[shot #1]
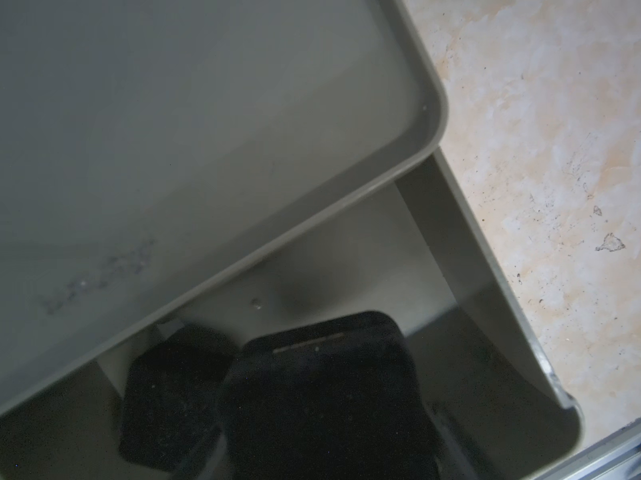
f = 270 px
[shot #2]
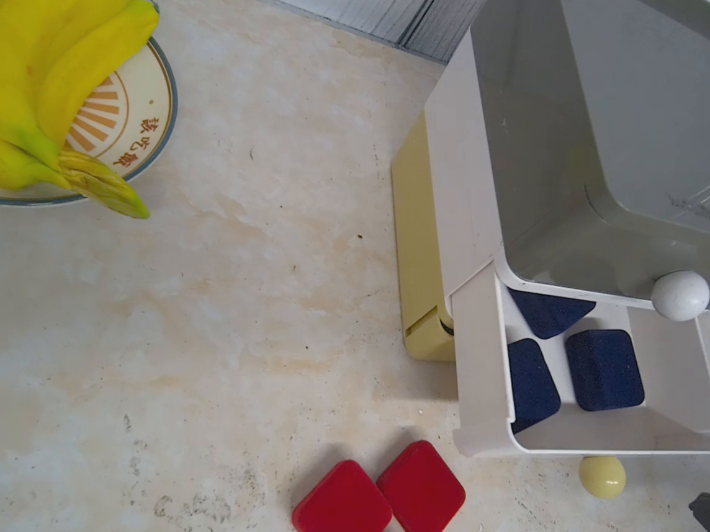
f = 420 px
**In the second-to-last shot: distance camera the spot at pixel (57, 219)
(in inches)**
3.4 inches

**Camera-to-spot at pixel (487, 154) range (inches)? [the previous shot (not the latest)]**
10.9 inches

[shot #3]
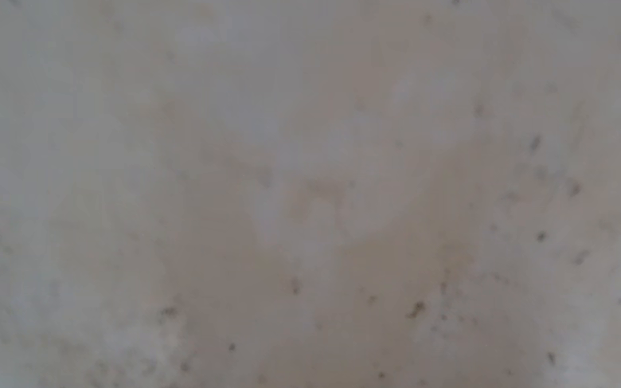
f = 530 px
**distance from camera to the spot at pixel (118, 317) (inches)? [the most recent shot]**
2.9 inches

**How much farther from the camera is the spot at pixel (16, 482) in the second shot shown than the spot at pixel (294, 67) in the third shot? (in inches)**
6.8 inches

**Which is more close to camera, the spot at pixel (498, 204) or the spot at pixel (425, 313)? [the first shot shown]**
The spot at pixel (425, 313)

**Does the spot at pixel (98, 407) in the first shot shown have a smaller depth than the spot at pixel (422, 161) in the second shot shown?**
Yep

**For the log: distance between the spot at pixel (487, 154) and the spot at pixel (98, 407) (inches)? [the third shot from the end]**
14.2 inches

